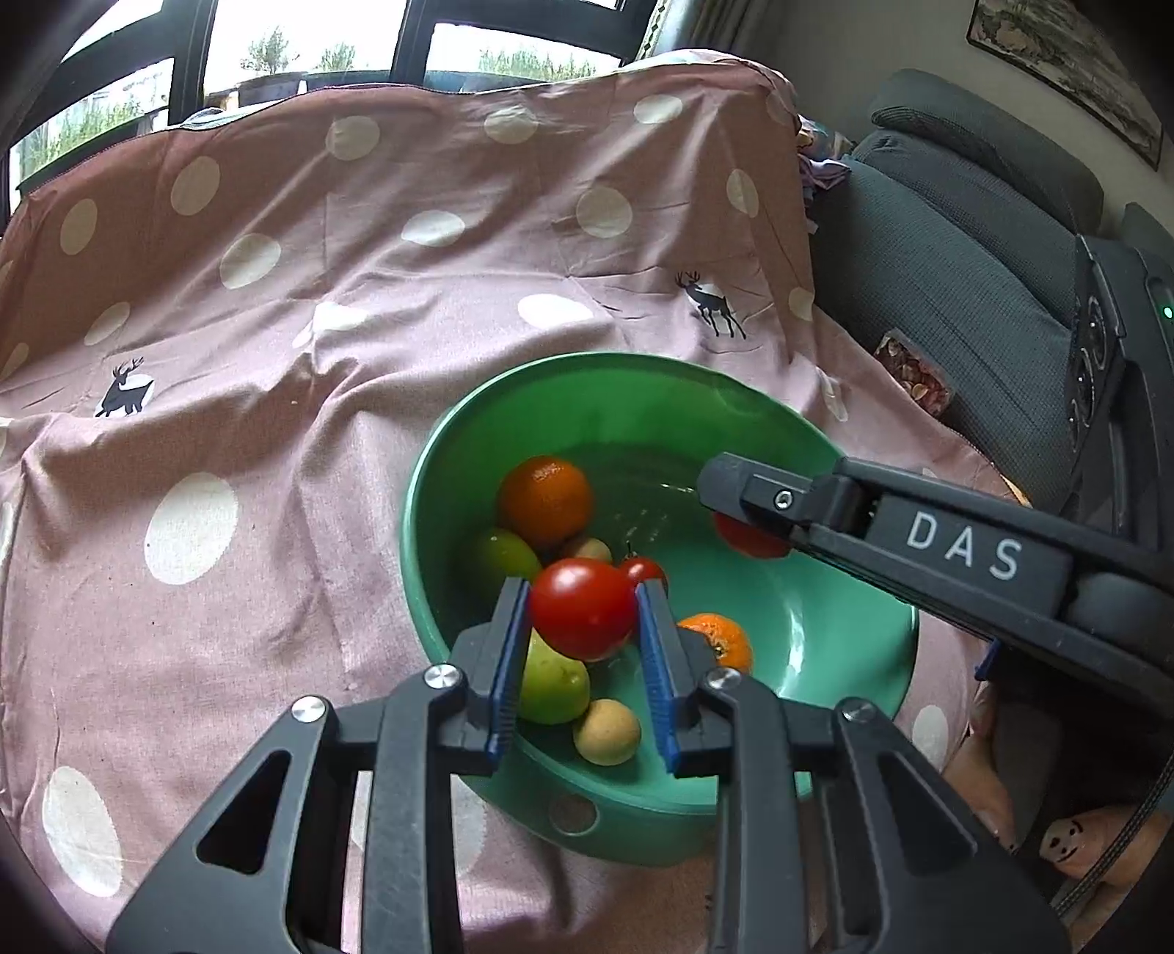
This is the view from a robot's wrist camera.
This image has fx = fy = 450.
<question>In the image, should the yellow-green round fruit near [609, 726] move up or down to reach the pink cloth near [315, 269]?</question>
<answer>Up.</answer>
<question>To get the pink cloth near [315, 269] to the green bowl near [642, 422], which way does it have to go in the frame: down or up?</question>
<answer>Down.</answer>
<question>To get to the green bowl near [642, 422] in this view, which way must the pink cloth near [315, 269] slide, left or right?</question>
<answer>Right.</answer>
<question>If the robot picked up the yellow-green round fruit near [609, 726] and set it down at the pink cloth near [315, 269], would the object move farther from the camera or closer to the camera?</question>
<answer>Farther.</answer>
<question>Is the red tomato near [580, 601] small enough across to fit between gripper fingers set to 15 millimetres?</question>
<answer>No.</answer>
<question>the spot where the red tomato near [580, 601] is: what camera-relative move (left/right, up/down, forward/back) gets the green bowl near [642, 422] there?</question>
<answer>Left 32 millimetres, then down 63 millimetres, then back 140 millimetres.</answer>
